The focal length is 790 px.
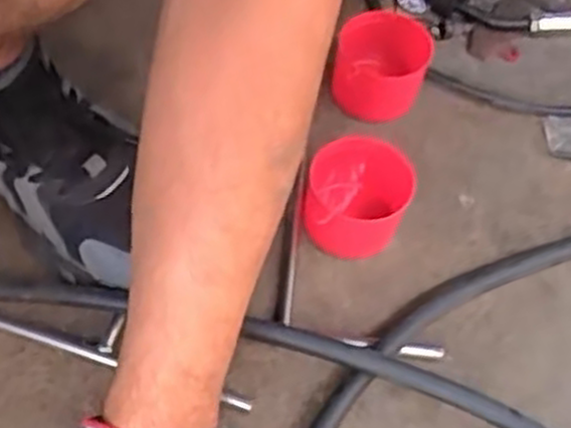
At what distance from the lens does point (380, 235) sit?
53.2 cm

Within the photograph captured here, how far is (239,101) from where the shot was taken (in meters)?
0.349

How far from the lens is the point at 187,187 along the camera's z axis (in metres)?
0.361

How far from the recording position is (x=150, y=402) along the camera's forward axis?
1.192 ft

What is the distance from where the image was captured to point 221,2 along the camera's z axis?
34.6 centimetres

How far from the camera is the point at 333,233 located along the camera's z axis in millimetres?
533

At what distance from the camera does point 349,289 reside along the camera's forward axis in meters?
0.534

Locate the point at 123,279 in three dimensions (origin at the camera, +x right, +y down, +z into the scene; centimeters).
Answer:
(-10.3, 4.2, 48.3)

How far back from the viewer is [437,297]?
50.8cm

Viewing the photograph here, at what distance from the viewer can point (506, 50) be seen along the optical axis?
0.676 metres

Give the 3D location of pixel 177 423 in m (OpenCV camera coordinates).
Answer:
(-0.054, 0.103, 0.374)

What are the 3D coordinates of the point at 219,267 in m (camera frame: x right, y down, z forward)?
(-0.032, 0.026, 0.367)

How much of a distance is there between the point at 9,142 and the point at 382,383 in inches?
10.52
